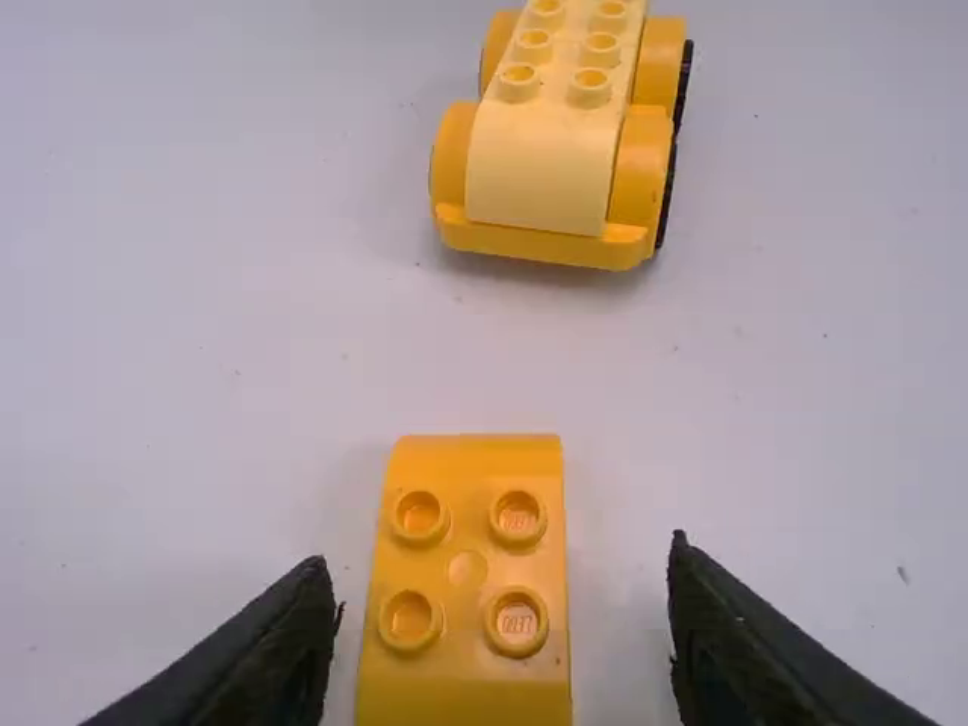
Q: to reach the yellow block at 465,636 the gripper should move how much each direction in its frame
In cm, please.
A: Should be 0.5 centimeters left, 0.0 centimeters down and 1.0 centimeters back.
